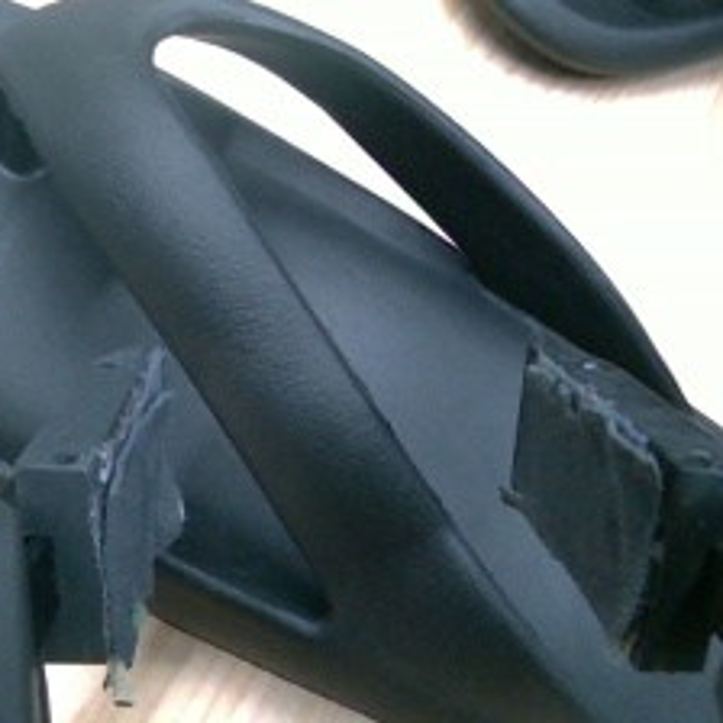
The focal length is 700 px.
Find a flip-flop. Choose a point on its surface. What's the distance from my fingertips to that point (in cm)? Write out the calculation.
Where the fingertips would meet: at (337, 399), depth ≈ 11.2 cm
Flip-flop: at (1, 227), depth ≈ 15.5 cm
Ahead = object depth - fingertip depth = 15.5 - 11.2 = 4.3 cm
Right of the fingertips ≈ -7.0 cm
Down from the fingertips ≈ -3.7 cm
Straight-line distance = √(ahead² + right² + down²) = √(4.3² + (-7.0)² + (-3.7)²) = 9.0 cm
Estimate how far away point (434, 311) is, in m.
0.163
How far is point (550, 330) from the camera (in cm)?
16.5
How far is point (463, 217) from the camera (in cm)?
15.8
